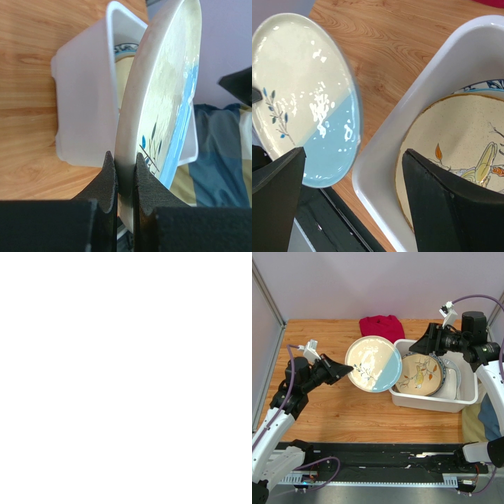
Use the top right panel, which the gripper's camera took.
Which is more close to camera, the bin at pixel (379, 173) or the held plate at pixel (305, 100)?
The held plate
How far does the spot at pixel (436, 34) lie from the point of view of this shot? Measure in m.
0.48 m
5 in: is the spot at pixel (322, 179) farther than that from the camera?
Yes
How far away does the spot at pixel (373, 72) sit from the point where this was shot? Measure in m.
0.55 m
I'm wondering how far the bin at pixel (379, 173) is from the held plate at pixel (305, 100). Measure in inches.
6 in
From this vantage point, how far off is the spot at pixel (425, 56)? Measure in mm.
482 mm
